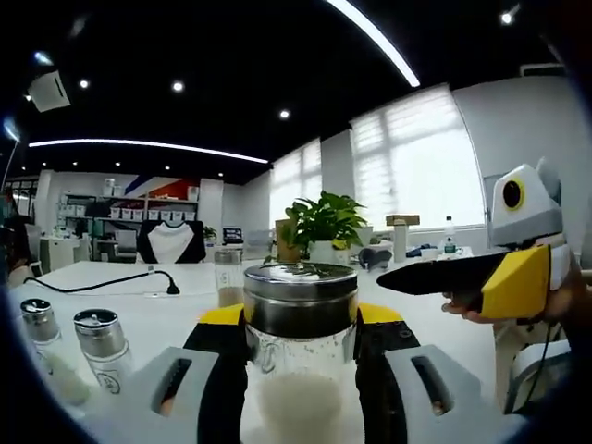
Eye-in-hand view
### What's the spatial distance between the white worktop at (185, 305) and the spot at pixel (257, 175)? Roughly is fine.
Best guess: 507 cm.

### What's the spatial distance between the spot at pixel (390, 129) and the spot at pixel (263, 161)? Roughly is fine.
Best guess: 278 cm.

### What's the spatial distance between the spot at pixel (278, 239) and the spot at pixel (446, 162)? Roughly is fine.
Best guess: 203 cm.

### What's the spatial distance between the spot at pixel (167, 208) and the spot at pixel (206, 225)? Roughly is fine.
Best guess: 116 cm.

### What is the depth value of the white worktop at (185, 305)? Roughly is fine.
Its depth is about 34 cm.

